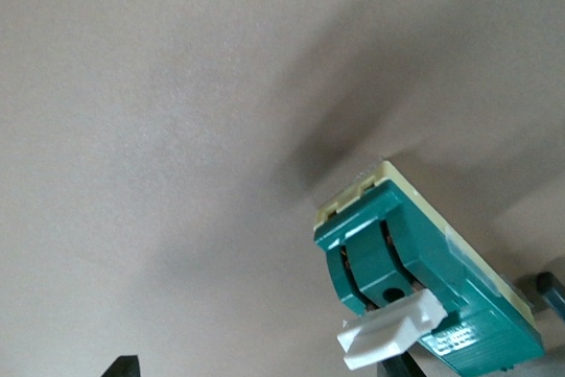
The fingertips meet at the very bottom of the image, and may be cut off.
- Are my fingertips within 0.05 m of the switch at x=424, y=275? Format: JSON
- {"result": false}
